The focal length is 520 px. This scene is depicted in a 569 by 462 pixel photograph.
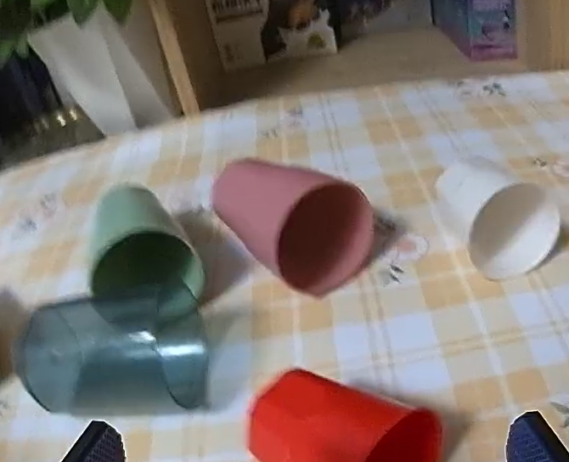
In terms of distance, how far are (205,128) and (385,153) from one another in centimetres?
20.4

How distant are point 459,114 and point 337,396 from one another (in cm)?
36.8

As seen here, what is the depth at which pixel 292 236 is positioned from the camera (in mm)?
354

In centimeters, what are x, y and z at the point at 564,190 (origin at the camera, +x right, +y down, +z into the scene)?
(21.3, -3.6, 36.2)

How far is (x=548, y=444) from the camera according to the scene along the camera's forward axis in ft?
0.286

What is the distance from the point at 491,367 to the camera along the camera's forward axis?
25.5 cm

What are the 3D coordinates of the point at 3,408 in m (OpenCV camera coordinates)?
(-0.189, 0.113, 0.300)

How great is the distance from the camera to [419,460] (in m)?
0.209

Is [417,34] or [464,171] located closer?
[464,171]

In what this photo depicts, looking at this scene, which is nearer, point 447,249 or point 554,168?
point 447,249

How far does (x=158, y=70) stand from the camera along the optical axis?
0.591 meters

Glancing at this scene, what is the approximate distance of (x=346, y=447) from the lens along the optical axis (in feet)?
0.578

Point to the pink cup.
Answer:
[295, 223]

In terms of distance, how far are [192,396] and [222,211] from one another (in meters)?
0.133

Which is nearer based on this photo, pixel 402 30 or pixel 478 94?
pixel 478 94

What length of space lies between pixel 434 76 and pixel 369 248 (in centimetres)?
36.7

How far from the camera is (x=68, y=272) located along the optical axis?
1.326 ft

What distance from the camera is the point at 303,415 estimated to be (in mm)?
199

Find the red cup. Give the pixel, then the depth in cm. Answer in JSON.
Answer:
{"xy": [346, 457], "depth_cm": 17.3}
